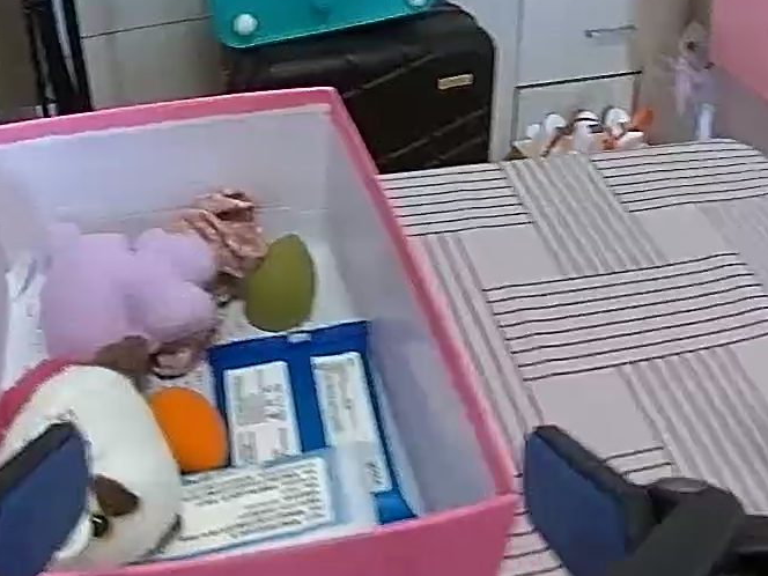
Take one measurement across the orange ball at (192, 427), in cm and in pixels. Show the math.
Physical span ≈ 4.0 cm
Endpoints: (173, 387), (213, 470)
Span in pixels = √((213 - 173)² + (470 - 387)²) = 92 px
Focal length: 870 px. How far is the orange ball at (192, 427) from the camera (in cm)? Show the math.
Depth = focal length · physical span / span in pixels = 870 · 4.0 / 92 = 37.8 cm
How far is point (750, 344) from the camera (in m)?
0.43
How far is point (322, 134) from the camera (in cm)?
46.1
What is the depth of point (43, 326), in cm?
42.0
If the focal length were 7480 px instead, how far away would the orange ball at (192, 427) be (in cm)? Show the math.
Depth = focal length · physical span / span in pixels = 7480 · 4.0 / 92 = 325.2 cm
